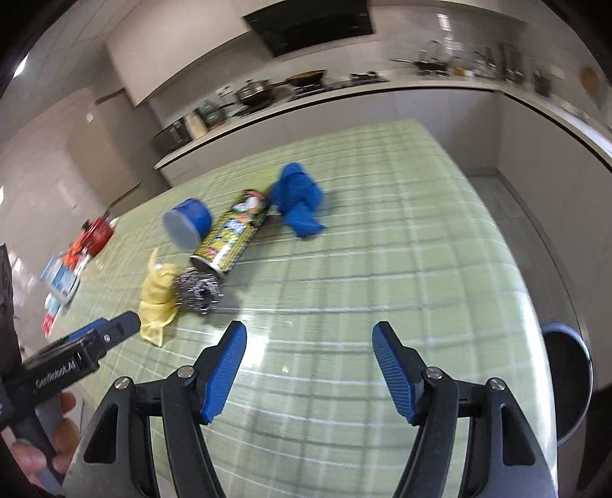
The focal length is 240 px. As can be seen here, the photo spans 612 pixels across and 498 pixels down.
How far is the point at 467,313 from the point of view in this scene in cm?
15.0

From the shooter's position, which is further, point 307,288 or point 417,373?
point 307,288

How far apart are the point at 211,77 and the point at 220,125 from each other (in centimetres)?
54.7

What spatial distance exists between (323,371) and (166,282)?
0.21 metres

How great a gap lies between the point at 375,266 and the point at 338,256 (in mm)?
40

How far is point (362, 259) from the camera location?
22.7cm

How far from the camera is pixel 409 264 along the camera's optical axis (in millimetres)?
203

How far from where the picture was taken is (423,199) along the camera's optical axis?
25.1cm

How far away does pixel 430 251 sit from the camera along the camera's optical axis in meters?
0.20

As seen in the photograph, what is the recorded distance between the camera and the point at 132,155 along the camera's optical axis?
1497 mm

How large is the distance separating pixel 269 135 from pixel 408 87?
1.01 m

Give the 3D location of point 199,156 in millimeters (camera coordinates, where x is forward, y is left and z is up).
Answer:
(1630, 876, 876)

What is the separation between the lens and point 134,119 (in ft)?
4.74

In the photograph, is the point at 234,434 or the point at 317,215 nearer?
the point at 234,434

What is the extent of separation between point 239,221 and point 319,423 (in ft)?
0.76

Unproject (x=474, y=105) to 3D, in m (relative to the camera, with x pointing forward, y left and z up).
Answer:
(0.978, -1.109, 1.044)

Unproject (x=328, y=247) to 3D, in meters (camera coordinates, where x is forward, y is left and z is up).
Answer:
(0.251, -0.024, 0.018)

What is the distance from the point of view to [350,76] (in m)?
1.30

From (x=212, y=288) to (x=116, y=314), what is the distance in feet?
0.82

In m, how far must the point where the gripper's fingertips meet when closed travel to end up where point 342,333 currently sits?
0.06

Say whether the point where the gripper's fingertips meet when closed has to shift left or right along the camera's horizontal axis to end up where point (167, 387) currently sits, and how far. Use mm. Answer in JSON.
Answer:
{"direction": "left", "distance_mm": 49}

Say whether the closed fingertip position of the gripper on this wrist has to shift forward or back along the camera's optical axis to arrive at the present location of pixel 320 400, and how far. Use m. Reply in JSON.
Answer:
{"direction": "forward", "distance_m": 0.023}

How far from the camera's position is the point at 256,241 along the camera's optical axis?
0.30 metres

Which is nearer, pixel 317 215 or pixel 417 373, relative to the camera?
pixel 417 373

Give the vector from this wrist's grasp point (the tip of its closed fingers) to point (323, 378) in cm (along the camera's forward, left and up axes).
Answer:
(3.4, -1.2, -5.0)

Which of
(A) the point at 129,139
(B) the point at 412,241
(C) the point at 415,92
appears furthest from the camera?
(A) the point at 129,139

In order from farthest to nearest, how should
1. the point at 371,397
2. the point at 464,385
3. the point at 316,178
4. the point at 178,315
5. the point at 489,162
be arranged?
the point at 489,162 > the point at 316,178 > the point at 178,315 > the point at 371,397 > the point at 464,385
